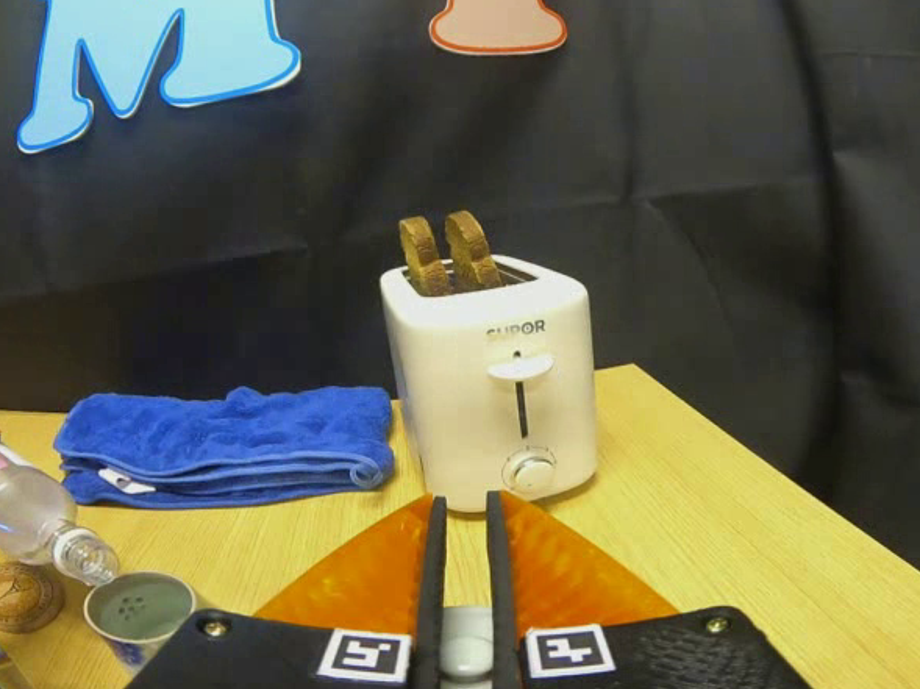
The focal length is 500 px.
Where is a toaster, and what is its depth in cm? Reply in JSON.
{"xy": [489, 346], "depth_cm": 27.6}
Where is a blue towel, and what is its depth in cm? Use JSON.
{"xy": [163, 452], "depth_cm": 35.4}
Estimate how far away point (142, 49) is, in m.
0.395
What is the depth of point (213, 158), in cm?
43.9
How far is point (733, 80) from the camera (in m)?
0.451
